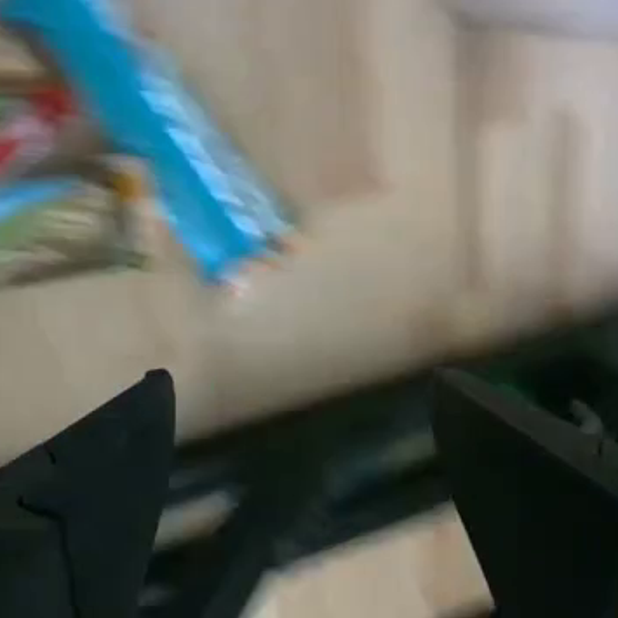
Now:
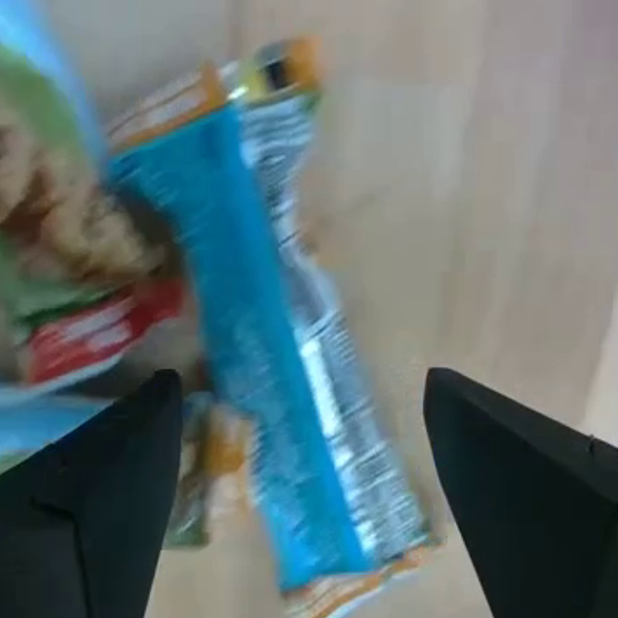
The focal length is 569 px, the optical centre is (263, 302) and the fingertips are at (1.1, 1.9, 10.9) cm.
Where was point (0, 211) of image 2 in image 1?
out of view
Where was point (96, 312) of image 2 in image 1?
[20, 115]
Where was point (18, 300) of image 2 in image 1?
out of view
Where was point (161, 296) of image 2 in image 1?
[59, 95]
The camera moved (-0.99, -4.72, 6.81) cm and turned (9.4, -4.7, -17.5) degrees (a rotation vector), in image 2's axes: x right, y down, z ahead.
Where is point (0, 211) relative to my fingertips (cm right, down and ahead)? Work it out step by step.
Match in image 1: out of view, so can't triangulate
Depth ≈ 10.5 cm
Right of the camera = (x − centre x) × depth / focal length = (0 − 263) × 10.5 / 569 = -4.9 cm
Down from the camera = (y − centre y) × depth / focal length = (211 − 302) × 10.5 / 569 = -1.7 cm
Offset = (right, down, depth) − fingertips = (-4.9, -1.7, 10.5) − (1.1, 1.9, 10.9) = (-6.0, -3.6, -0.4) cm
Between the fingers? no
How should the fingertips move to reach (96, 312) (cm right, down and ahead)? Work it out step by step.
Match in image 1: (20, 115)
Lens distortion: small
Without the rotation = (20, 115) rotated by (-9.4, 4.7, 17.5) degrees = (131, 164)
Shift in y = 164 − 312 = -148 px
Pixels from centre = 164 − 302 = -138 px
Depth = (focal length × move down − pixels from centre × move ahead) / shift = (569 × (-4.72) − (-138) × 6.81) / (-148) = (-2685.68 − (-939.78)) / (-148) = -1745.9 / (-148) = 11.8 cm
Right of the camera = (x − centre x) × depth / focal length = (96 − 263) × 11.8 / 569 = -3.5 cm
Down from the camera = (y − centre y) × depth / focal length = (312 − 302) × 11.8 / 569 = 0.2 cm
Offset = (right, down, depth) − fingertips = (-3.5, 0.2, 11.8) − (1.1, 1.9, 10.9) = (-4.6, -1.7, 0.9) cm
Between the fingers? maybe
